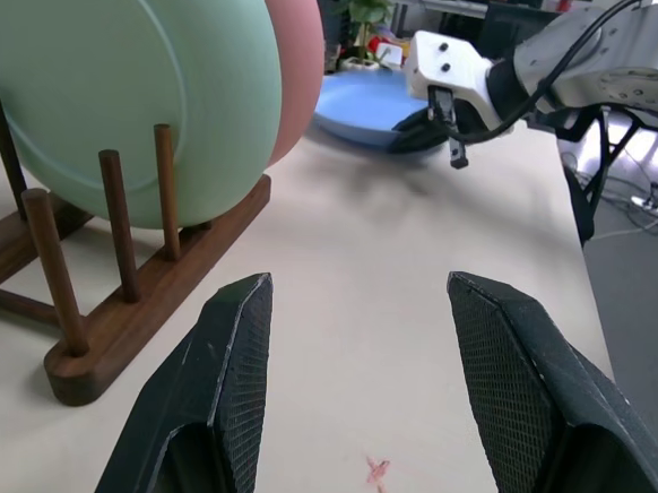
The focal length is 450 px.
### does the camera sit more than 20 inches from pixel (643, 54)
No.

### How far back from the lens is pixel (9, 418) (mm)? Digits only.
177

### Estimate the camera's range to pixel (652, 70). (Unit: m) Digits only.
0.288

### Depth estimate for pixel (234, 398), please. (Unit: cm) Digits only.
6.7

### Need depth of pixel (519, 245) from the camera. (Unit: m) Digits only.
0.347

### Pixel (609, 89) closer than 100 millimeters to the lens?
No.

